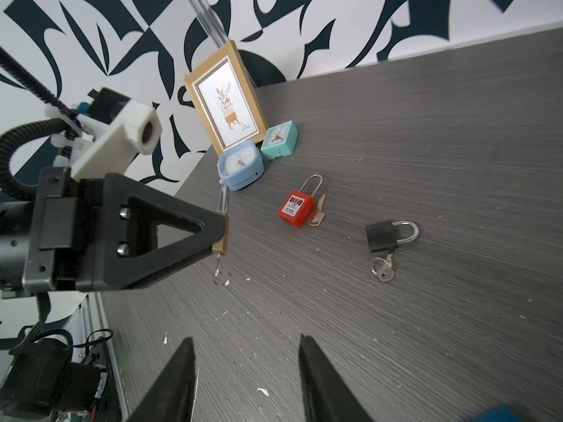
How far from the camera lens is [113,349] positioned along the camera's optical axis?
423 millimetres

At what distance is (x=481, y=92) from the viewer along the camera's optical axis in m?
0.345

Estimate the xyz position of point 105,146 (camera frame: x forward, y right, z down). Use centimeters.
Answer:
(15.9, -13.0, -4.4)

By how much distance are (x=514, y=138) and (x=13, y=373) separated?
670mm

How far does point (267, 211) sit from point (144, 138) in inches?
10.09

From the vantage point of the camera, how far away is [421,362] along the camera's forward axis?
0.223 m

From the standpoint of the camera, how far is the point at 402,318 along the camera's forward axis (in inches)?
9.69

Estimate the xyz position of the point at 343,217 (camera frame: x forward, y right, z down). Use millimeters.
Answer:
(338, 82, 9)

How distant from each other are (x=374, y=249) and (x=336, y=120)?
0.862 ft

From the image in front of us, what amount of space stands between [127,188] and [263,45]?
659mm

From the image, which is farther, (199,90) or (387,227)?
(199,90)

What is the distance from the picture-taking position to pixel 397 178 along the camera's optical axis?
13.05 inches

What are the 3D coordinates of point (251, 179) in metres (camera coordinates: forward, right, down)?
(0.472, -0.063, -0.059)

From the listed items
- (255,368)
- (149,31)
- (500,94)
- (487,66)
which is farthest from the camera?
(149,31)

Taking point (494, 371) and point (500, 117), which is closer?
point (494, 371)

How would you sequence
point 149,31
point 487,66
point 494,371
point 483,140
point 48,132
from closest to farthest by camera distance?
point 48,132
point 494,371
point 483,140
point 487,66
point 149,31

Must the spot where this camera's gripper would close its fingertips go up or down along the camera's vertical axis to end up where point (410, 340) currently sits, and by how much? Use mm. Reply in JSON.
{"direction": "down", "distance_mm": 60}

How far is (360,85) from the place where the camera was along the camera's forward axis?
1.567 ft

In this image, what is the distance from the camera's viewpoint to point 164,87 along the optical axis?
24.77 inches

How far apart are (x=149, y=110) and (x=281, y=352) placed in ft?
0.897

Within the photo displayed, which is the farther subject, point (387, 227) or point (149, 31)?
point (149, 31)

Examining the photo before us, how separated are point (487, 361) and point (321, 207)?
0.219 m

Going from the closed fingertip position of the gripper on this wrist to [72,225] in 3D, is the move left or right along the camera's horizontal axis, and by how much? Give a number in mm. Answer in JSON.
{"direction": "left", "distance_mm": 96}

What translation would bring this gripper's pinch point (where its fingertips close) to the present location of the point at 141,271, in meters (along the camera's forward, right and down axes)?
(0.037, -0.069, -0.018)

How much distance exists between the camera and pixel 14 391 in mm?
265

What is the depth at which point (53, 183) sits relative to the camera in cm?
11.6

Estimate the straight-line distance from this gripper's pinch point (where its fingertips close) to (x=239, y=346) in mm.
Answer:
249
